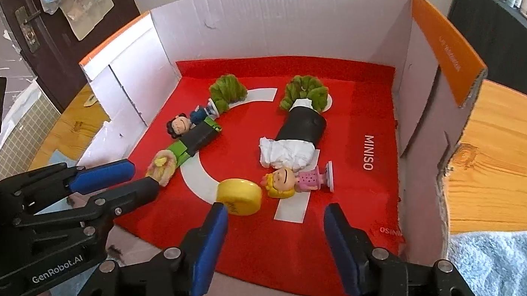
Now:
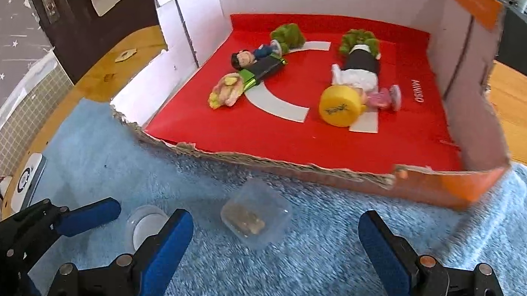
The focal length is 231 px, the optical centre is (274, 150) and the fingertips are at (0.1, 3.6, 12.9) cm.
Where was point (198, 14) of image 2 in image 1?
[137, 73]
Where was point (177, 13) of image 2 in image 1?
[113, 79]
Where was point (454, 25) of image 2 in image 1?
[420, 65]
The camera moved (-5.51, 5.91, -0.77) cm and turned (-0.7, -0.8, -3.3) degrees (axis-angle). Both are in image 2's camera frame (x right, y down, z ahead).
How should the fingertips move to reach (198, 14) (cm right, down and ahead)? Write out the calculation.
In image 1: (137, 73)
Lens distortion: too large to triangulate
Estimated depth ~ 22.2 cm
Right of the camera ~ -8.8 cm
Down from the camera ~ -15.7 cm
From the fingertips = (right, down, depth) - fingertips = (-8.8, -15.7, 22.2) - (0.1, 3.6, 12.9) = (-8.9, -19.3, 9.3) cm
Between the fingers? no
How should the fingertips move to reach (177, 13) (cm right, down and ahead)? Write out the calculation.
In image 1: (113, 79)
Lens distortion: too large to triangulate
Estimated depth ~ 19.2 cm
Right of the camera ~ -10.1 cm
Down from the camera ~ -14.1 cm
From the fingertips = (right, down, depth) - fingertips = (-10.1, -14.1, 19.2) - (0.1, 3.6, 12.9) = (-10.2, -17.7, 6.3) cm
Between the fingers? no
